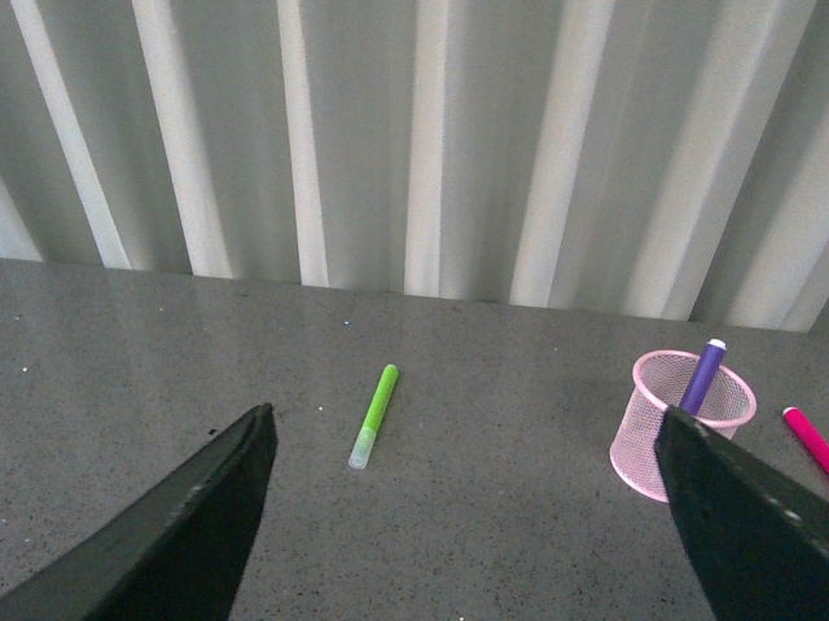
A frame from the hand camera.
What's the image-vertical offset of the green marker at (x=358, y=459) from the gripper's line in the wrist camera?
down by 25.6cm
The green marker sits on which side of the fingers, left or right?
left
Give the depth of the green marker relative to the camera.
approx. 44.1cm
